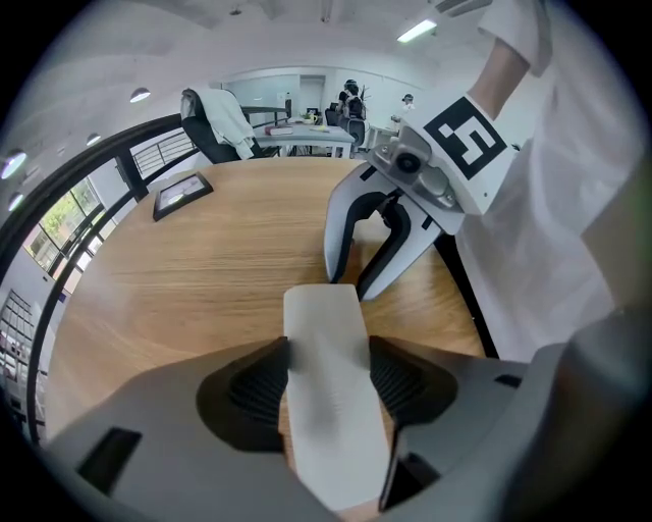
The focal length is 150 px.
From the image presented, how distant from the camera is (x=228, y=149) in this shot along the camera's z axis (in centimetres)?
54.0

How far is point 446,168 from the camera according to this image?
93mm

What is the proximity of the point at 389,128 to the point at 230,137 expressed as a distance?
4.083 metres

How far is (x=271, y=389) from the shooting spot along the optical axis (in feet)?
0.220

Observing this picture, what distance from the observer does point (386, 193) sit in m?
0.120

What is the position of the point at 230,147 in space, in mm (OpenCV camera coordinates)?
(-447, -529, 547)

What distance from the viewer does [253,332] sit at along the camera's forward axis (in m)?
0.133

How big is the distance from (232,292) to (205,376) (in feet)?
0.429

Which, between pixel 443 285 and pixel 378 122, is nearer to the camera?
pixel 443 285

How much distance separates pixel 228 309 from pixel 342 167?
441 millimetres

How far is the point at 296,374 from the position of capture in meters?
0.088

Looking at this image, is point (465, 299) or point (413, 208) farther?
point (465, 299)

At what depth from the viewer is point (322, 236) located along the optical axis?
0.217m

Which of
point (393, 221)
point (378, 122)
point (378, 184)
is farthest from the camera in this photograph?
point (378, 122)

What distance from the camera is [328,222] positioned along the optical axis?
0.127 meters

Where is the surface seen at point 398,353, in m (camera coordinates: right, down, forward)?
(0.035, 0.046, 0.065)

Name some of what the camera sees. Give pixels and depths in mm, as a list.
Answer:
- case [324, 347]: 95 mm

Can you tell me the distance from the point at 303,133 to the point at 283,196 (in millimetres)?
1124
